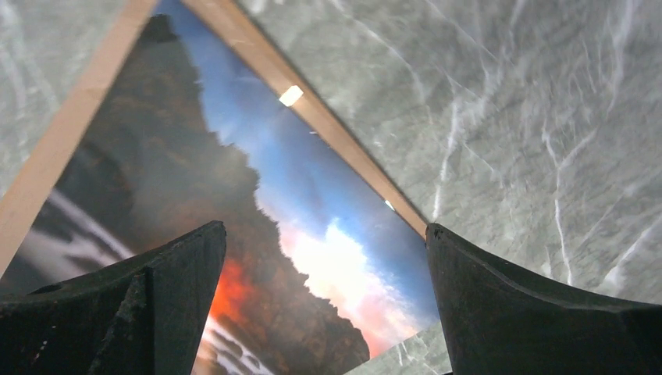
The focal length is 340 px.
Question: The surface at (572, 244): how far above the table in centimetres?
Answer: It's 0.0cm up.

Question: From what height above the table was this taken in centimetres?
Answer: The camera is at 22.4cm.

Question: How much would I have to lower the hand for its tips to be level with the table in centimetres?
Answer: The tips are 9.6cm up.

